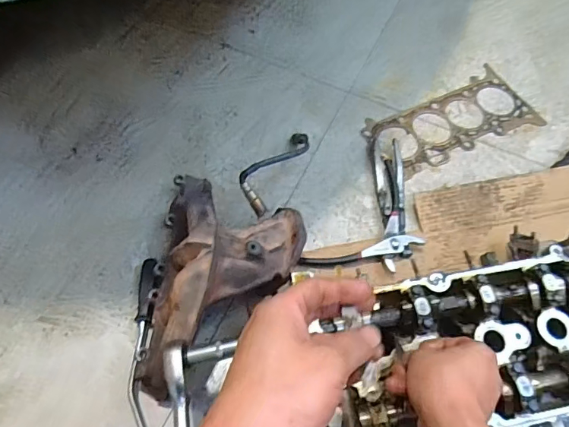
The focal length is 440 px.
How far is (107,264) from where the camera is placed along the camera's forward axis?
640 millimetres

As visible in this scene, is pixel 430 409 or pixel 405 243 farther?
pixel 405 243

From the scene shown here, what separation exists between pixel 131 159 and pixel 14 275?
9.71 inches

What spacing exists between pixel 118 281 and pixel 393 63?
652mm

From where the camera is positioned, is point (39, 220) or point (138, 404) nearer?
point (138, 404)

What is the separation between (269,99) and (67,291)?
0.46 metres

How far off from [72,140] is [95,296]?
0.29 meters

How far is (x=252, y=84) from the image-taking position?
0.83 m

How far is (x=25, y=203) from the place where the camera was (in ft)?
2.23

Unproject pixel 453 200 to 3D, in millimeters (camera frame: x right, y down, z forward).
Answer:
(269, -21, 698)

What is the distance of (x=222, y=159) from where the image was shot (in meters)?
0.75

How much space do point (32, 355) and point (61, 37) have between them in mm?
612

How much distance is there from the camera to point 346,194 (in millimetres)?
720

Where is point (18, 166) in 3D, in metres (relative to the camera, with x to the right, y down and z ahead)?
(-0.432, -0.076, 0.715)

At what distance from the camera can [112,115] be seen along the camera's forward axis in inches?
30.59

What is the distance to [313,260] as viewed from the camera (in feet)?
2.07

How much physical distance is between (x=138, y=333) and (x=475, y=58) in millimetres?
814

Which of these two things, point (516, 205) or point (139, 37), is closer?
point (516, 205)

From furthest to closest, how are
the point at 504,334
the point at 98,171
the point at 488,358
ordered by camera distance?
the point at 98,171 > the point at 504,334 > the point at 488,358

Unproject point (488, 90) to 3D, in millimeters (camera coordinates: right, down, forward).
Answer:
(393, -236, 846)

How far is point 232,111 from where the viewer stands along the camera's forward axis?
2.619ft

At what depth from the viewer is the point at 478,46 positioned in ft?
3.00

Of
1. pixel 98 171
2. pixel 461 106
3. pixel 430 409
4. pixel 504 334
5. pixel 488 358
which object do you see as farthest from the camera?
pixel 461 106
